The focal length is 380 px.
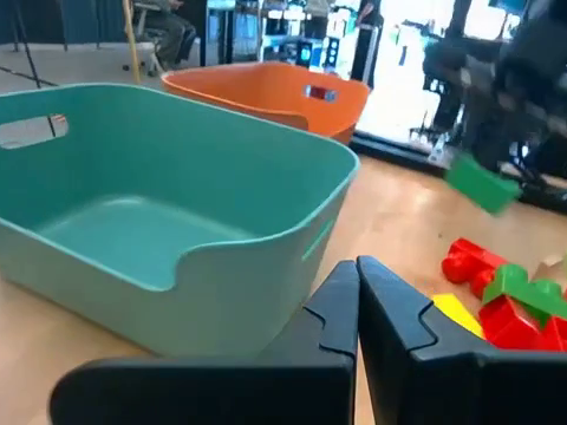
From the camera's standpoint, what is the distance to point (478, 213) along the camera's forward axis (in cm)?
49.8

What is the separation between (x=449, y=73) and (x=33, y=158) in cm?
38.9

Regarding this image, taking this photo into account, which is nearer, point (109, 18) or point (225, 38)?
point (225, 38)

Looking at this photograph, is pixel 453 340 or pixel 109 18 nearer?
pixel 453 340

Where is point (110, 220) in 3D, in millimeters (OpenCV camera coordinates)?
(-172, 8, 396)

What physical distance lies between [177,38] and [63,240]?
13.095 ft

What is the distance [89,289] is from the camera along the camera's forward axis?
0.246 m

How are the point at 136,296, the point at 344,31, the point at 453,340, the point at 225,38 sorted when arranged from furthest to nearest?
the point at 225,38 > the point at 344,31 > the point at 136,296 > the point at 453,340

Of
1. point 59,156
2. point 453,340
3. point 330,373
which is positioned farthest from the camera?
point 59,156

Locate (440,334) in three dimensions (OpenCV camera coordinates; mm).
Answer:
(26, 20, 61)

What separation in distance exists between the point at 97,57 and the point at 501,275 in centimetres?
523.1

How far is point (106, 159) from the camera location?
0.410m

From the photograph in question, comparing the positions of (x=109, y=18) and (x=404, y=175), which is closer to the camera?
(x=404, y=175)

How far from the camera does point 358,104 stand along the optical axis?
21.83 inches

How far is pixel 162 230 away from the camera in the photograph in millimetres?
390

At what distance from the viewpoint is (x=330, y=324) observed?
67mm

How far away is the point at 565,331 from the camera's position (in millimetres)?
269

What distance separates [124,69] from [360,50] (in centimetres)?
255.3

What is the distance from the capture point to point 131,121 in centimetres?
40.1

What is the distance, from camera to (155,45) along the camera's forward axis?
387.8 centimetres

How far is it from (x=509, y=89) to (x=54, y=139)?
421 mm

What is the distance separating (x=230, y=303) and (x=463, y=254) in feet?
0.818

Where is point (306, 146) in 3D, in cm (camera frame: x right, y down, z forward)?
(2.1, -5.7, 33.2)
